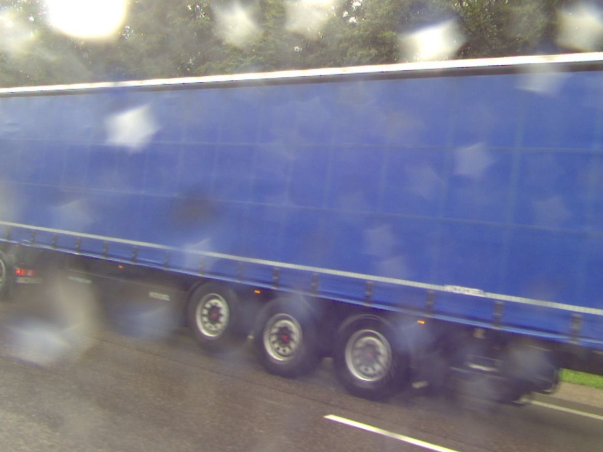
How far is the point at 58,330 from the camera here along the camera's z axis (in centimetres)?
912

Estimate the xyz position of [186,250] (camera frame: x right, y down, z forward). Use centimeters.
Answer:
(-167, 35, 909)

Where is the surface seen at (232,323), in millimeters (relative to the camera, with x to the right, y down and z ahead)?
(-956, 1331, 8544)

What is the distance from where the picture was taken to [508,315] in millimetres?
6201

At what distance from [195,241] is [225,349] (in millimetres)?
1590

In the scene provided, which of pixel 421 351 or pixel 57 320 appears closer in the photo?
pixel 421 351

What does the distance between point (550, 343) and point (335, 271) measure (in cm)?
265

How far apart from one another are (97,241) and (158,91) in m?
2.56

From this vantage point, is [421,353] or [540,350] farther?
[421,353]

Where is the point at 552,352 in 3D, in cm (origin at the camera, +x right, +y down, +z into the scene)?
(267, 129, 616)

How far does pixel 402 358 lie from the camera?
693 centimetres

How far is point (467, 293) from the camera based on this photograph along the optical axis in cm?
646

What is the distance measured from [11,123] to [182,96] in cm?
456

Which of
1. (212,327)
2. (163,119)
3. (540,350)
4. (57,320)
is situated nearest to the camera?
(540,350)

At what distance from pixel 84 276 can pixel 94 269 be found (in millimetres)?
478

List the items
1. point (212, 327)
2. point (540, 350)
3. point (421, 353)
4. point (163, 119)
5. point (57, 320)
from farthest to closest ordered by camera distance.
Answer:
point (57, 320) > point (163, 119) > point (212, 327) > point (421, 353) > point (540, 350)

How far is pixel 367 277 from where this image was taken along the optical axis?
7227 mm

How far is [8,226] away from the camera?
39.2ft

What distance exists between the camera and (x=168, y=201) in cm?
945

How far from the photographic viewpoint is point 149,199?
31.9 feet

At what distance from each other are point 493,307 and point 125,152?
6502mm

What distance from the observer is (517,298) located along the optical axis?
617cm
